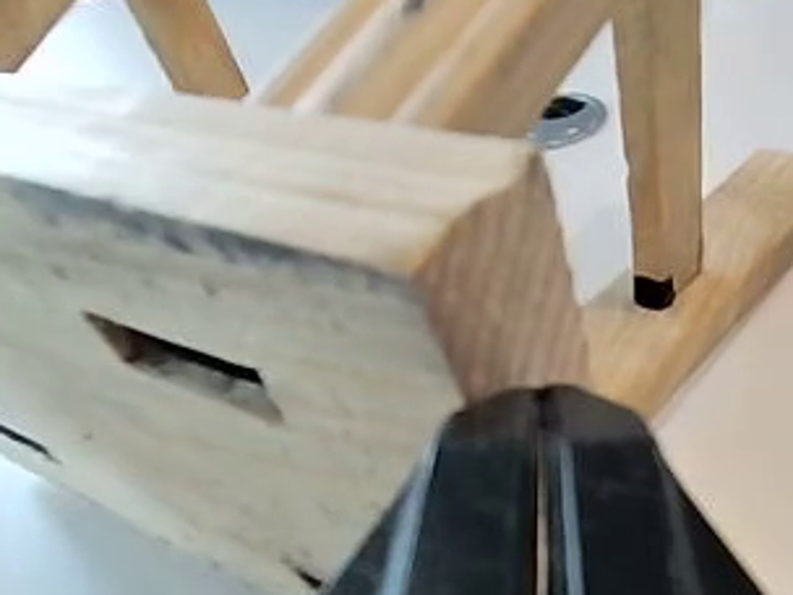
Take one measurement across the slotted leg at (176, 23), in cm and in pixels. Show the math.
True size ~ 2.0 cm
Opposite edges: (147, 38), (207, 8)
Apparent size = sqrt((207 - 147)**2 + (38 - 8)**2) = 67 px
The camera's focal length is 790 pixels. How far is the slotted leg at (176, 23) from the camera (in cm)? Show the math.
Depth = focal length * true size / apparent size = 790 * 2.0 / 67 = 23.6 cm
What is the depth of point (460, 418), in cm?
8.4
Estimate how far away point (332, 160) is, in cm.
9.0
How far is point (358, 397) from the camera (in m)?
0.102
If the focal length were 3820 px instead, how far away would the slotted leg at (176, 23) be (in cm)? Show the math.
Depth = focal length * true size / apparent size = 3820 * 2.0 / 67 = 114.0 cm
